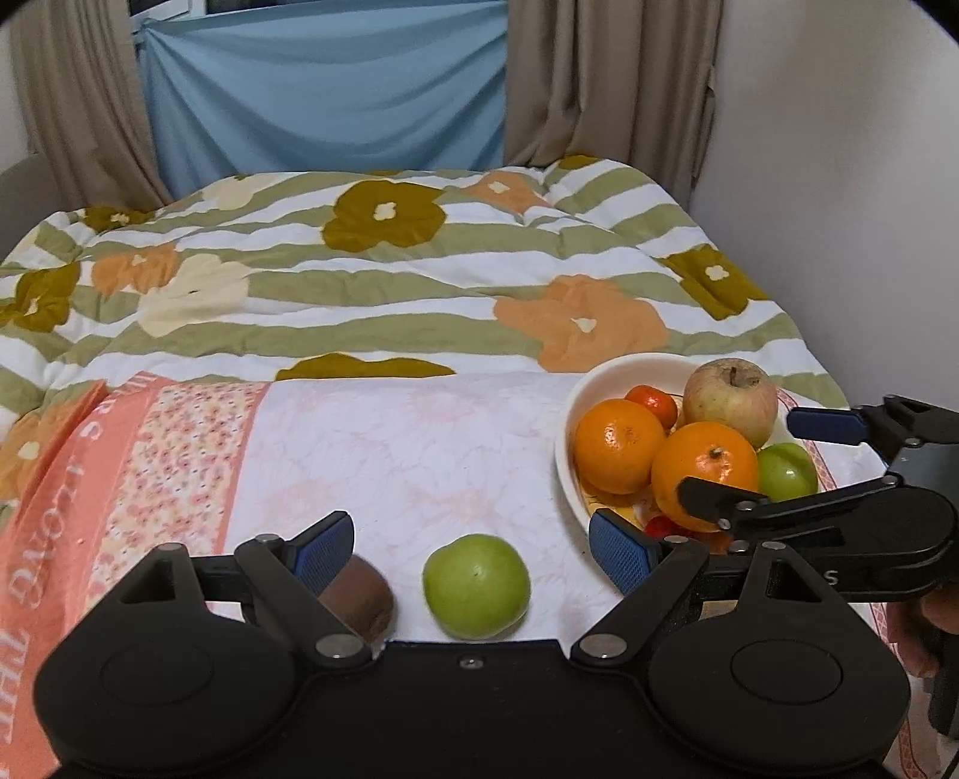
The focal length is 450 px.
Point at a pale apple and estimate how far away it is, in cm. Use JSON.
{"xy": [727, 390], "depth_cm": 25.5}
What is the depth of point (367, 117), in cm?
111.6
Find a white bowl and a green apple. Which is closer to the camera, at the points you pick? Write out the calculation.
White bowl: pixel (664, 371), depth ≈ 31.9 cm
Green apple: pixel (474, 580), depth ≈ 19.2 cm
Comparison: 19.2 < 31.9
Closer to the camera: green apple
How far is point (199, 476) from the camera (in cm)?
26.8
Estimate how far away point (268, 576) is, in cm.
8.3
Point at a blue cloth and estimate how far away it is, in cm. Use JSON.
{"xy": [321, 85], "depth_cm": 100.9}
